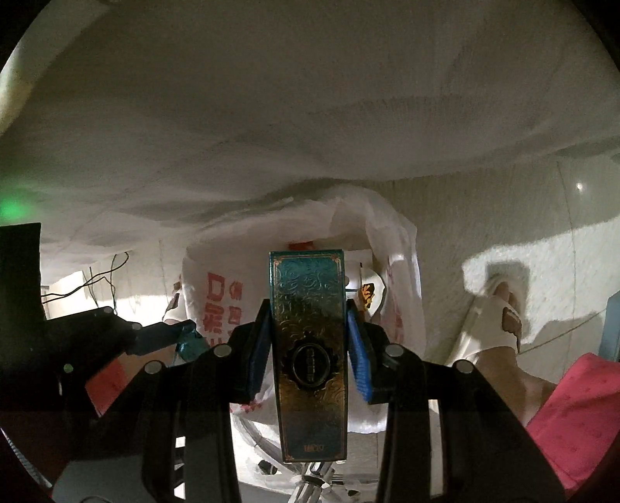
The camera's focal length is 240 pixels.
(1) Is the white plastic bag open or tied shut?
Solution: The white plastic bag is open.
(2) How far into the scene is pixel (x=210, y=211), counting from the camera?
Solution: Pixel (x=210, y=211) is at a depth of 8.0 inches.
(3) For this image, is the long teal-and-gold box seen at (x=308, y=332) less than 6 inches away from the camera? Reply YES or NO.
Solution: YES.
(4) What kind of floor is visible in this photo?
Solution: It is a pale, smooth floor that looks tiled, with thin dark seam lines.
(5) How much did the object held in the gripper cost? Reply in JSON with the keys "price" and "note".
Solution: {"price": null, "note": "The photo does not show what the object cost."}
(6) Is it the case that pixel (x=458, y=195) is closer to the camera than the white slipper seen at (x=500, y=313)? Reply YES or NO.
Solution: NO.
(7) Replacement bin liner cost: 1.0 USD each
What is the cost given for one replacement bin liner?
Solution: One replacement bin liner costs 1.0 USD.
